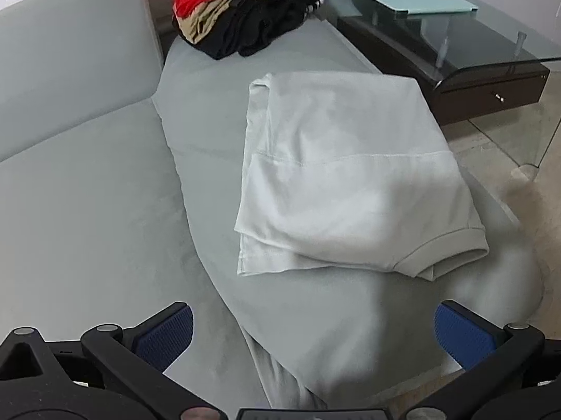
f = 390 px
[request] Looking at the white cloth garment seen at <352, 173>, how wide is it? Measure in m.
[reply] 0.204 metres
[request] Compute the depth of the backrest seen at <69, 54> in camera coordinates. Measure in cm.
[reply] 50.2 centimetres
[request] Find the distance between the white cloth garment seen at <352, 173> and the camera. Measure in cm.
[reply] 35.3 centimetres
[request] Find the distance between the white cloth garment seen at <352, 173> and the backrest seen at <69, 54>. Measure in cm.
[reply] 51.2 centimetres
